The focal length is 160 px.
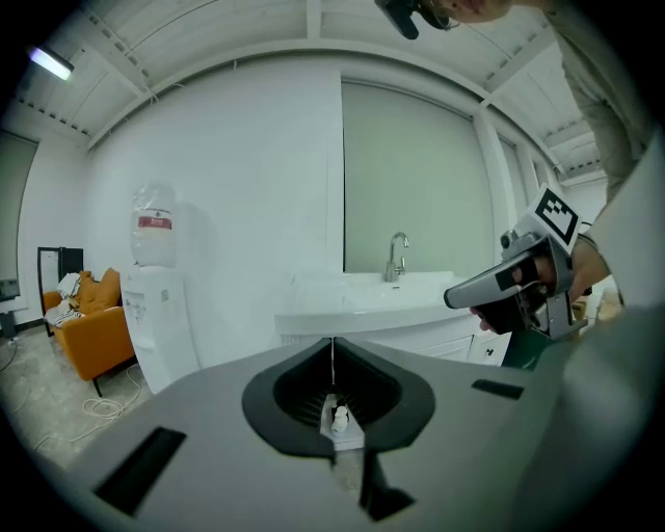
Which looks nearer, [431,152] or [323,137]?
[323,137]

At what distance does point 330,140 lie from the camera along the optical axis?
817 millimetres

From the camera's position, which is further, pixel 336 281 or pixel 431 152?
pixel 431 152

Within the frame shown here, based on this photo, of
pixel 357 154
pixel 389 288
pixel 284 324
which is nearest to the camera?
pixel 284 324

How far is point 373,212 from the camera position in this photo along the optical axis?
1.013 m

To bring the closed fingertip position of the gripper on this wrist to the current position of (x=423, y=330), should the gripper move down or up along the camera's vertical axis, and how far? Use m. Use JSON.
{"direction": "down", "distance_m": 0.141}

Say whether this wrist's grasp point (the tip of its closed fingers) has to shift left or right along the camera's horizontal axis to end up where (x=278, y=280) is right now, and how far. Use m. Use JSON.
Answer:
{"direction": "left", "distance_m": 0.305}

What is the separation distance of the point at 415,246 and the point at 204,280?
1.423 metres

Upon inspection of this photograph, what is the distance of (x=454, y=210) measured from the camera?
1.072 meters

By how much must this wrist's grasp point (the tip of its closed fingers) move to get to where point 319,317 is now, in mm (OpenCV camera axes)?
(-37, 64, 232)

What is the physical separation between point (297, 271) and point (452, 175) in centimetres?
150.0

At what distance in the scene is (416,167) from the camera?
1.027 meters

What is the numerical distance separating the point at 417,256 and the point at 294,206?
2.930ft

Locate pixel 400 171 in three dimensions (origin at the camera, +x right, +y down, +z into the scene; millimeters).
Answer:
(508, -698, 1018)

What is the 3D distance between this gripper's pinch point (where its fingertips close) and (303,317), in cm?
24.8

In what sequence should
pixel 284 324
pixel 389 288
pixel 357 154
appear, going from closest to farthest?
pixel 284 324
pixel 389 288
pixel 357 154

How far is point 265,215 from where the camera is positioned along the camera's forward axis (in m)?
0.819

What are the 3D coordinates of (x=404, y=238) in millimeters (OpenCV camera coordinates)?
(349, -130, 713)

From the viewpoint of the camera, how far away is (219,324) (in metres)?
0.832

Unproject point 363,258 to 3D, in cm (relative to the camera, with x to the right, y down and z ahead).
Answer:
(20.2, -4.7, 101.9)

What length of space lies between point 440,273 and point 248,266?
120.1 centimetres

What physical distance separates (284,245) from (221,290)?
47.4cm

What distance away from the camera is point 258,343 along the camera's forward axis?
0.860 meters

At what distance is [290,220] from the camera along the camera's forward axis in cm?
83.0

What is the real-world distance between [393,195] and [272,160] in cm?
82.7

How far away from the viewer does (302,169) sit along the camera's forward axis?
81.7 centimetres

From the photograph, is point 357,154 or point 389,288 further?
point 357,154
